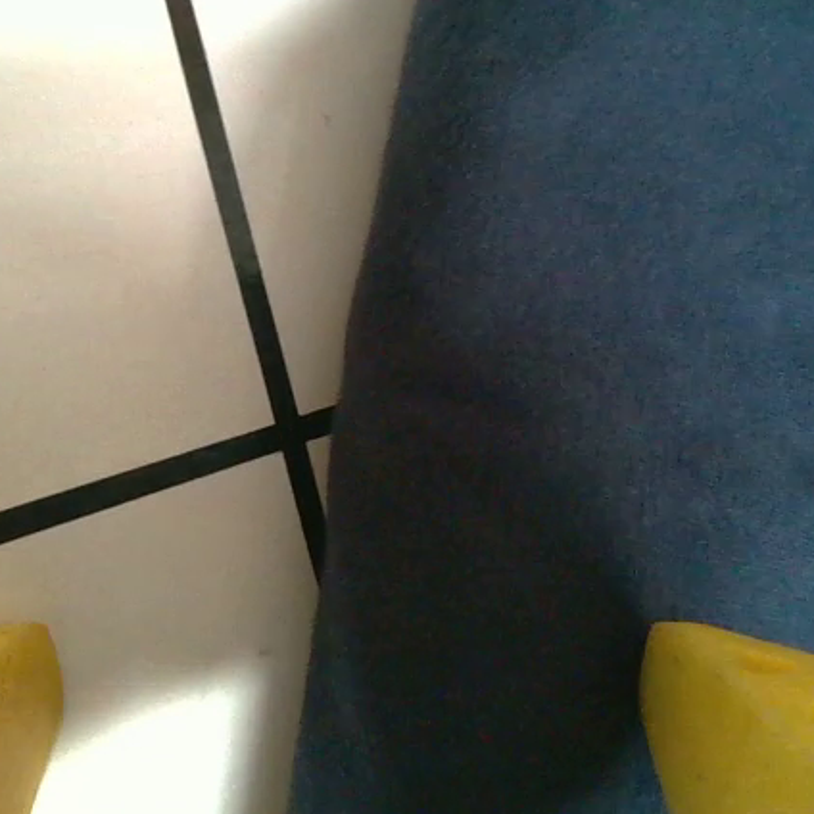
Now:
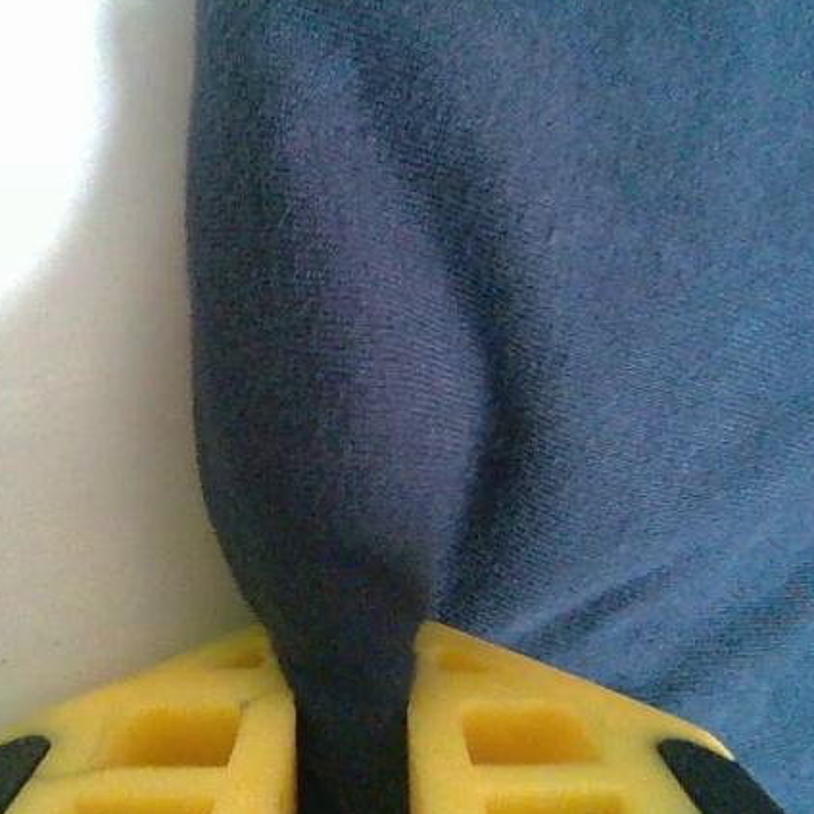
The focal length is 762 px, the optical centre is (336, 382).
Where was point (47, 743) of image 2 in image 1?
on the gripper
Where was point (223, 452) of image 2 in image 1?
moved
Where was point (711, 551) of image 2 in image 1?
out of view
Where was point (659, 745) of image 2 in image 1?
on the gripper
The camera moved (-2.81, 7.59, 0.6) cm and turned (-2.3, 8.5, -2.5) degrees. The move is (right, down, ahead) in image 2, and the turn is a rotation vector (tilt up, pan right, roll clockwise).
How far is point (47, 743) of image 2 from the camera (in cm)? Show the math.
In image 1: it moves with the camera, so can't triangulate
Depth ≈ 6.4 cm
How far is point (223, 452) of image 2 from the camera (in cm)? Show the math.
In image 1: it moved, so can't triangulate
Depth ≈ 7.5 cm
